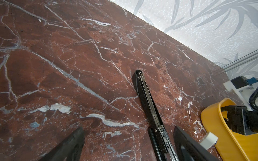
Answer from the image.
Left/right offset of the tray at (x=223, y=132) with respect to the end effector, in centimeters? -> 26.3 cm to the right.
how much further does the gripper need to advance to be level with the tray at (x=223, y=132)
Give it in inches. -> About 3.8 in.
